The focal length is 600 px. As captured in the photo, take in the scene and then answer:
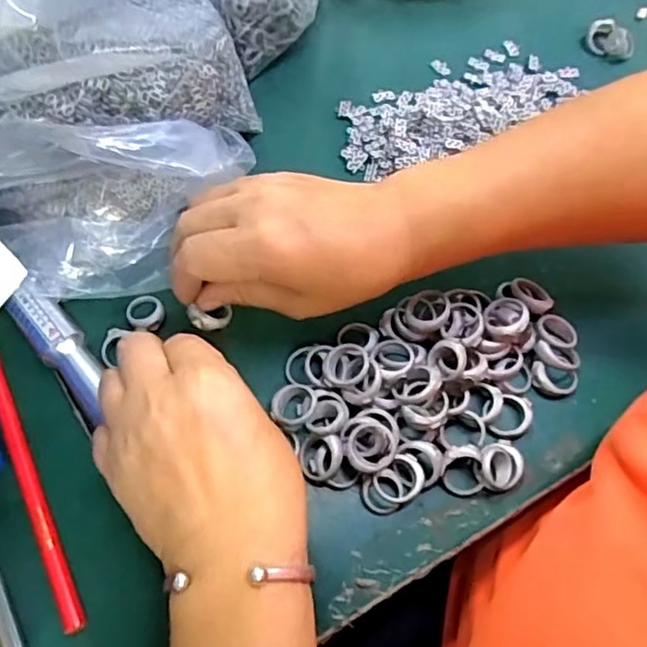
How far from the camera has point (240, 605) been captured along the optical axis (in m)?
0.214

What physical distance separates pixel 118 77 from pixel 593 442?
1.013 feet

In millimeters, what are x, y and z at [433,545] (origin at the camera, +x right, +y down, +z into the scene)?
(53, 107, 294)

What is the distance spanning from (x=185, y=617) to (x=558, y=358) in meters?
0.227

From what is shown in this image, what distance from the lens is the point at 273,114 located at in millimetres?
400

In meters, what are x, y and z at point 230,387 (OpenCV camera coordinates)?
(-0.038, 0.026, 0.242)

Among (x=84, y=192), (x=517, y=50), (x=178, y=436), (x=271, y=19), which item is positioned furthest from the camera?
(x=517, y=50)

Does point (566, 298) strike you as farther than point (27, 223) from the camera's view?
Yes

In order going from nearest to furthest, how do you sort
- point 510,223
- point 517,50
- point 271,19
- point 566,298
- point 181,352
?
point 181,352 < point 510,223 < point 566,298 < point 271,19 < point 517,50

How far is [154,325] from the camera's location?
12.86 inches

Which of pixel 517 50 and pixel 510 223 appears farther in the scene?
pixel 517 50

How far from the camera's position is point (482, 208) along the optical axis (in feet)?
0.922

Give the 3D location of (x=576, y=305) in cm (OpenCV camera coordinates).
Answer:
(14.4, -1.0, 35.2)

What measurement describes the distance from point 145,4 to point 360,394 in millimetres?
246

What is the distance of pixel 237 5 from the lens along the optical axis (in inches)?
14.68

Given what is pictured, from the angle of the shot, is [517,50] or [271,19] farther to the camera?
[517,50]

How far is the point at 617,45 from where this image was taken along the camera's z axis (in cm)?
42.7

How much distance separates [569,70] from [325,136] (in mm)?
179

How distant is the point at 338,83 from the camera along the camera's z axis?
0.419 metres

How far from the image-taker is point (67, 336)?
0.304 meters

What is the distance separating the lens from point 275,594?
0.715 ft

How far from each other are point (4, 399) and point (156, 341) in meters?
0.097

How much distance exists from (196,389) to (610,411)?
8.77 inches
